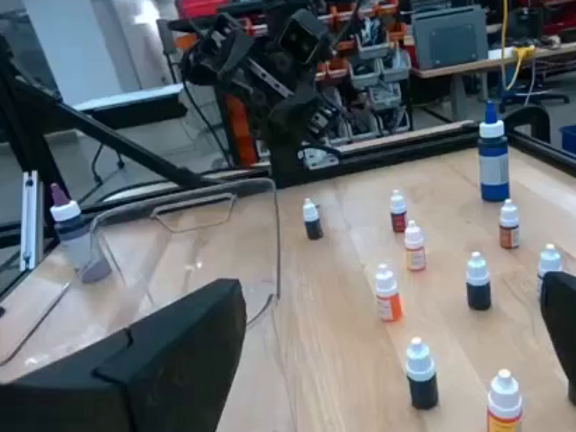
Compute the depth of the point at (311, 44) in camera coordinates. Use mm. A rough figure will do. Approximately 547 millimetres
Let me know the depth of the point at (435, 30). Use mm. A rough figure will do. Approximately 2337 millimetres
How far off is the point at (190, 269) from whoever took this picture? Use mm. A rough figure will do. Approximately 553 millimetres
